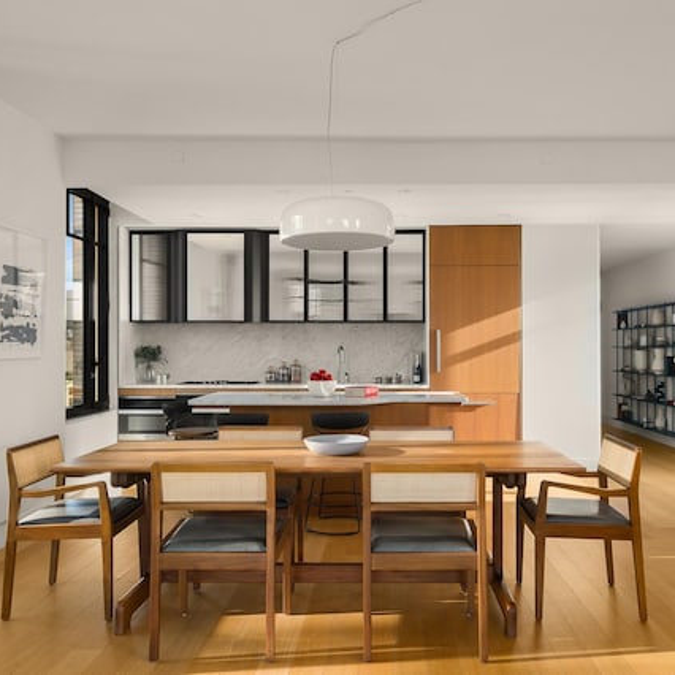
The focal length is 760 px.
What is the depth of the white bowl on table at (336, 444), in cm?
361.9
